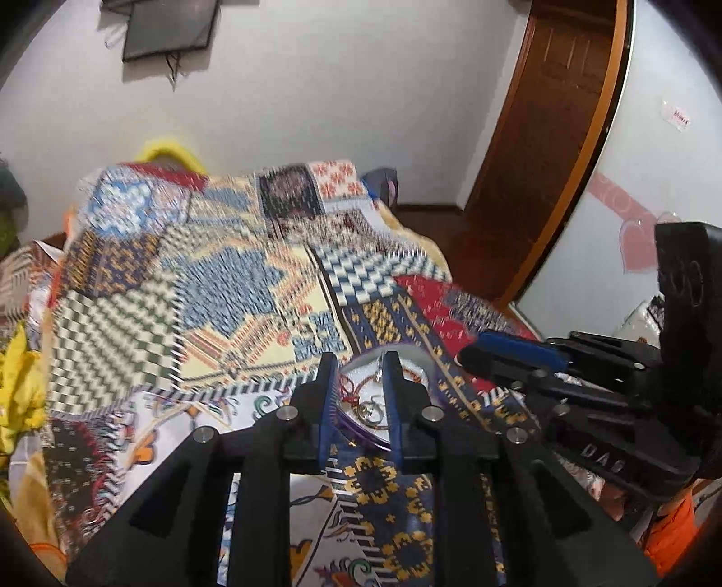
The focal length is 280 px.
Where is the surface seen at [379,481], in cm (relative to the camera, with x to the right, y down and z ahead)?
(1.3, 14.6, 17.8)

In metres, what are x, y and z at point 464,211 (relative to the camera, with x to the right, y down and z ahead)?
(0.836, -0.654, 2.100)

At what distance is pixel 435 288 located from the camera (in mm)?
364

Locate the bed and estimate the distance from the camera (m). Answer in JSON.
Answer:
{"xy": [135, 316], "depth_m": 0.238}

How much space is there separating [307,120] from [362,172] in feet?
1.594

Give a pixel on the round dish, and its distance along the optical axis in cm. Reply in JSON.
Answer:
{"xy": [418, 361], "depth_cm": 23.7}

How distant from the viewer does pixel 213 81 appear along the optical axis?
807mm

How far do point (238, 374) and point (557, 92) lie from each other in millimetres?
2106

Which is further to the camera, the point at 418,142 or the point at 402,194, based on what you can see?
the point at 402,194

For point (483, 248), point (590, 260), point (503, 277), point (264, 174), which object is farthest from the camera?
point (483, 248)

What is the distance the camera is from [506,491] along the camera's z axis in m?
0.052

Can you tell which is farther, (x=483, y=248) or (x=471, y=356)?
(x=483, y=248)

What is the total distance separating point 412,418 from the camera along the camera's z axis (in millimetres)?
81

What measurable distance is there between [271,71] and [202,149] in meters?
0.483

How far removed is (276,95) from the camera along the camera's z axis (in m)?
1.003

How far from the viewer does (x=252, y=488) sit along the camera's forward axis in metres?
0.049

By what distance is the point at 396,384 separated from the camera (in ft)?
0.326

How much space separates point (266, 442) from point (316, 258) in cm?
30.4

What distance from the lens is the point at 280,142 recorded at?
119.2 cm
